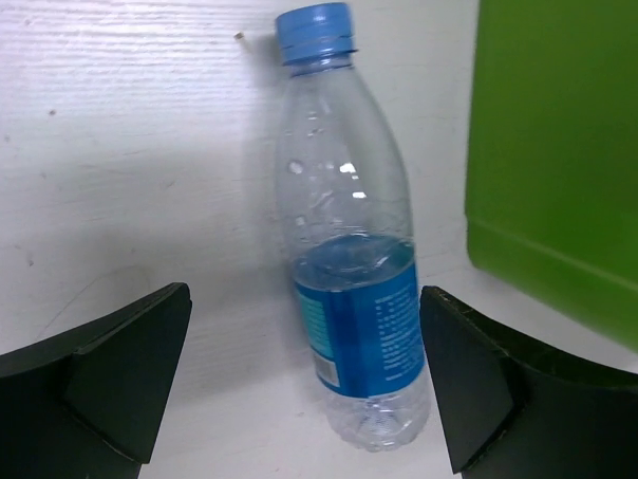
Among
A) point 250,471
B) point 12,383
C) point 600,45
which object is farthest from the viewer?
point 250,471

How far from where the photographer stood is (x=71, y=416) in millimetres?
80

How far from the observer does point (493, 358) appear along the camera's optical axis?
3.36 inches

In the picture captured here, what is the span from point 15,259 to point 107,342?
5.02 inches

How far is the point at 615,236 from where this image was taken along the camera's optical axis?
0.185 metres

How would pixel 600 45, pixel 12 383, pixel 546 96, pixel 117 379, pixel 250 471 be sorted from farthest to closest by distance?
pixel 250 471, pixel 546 96, pixel 600 45, pixel 117 379, pixel 12 383

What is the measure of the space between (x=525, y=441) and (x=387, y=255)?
12.2cm

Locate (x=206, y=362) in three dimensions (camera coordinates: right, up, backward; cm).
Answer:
(-6.4, -7.0, -23.4)

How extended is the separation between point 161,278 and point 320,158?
10.3 centimetres

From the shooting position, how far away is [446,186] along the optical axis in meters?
0.265

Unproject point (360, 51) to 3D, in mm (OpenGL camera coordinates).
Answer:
(22, 99, -219)

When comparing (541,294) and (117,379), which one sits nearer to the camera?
(117,379)

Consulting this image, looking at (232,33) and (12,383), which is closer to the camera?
(12,383)

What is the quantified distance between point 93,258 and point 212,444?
13.6cm

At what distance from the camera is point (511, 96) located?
0.226m

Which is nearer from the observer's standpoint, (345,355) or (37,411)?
(37,411)

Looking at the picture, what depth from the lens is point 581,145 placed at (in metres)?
0.194

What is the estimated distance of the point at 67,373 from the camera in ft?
0.258

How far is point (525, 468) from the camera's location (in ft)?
0.243

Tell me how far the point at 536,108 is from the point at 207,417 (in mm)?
251

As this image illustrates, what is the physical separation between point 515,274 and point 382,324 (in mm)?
105

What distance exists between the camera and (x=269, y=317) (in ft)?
0.795

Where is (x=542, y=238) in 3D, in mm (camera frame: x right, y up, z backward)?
(120, 1, -222)
